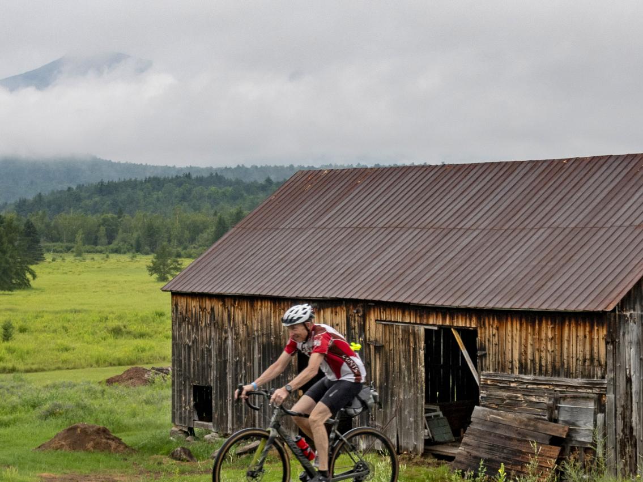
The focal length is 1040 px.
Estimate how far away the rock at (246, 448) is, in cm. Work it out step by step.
Endpoints: (235, 452), (259, 444)
Real size ~ 25.5 cm
Size in the image = sqrt((259 - 235)**2 + (452 - 444)**2) = 25 px
Distance = focal length * real size / size in the image = 1040 * 25.5 / 25 = 1060.8 cm
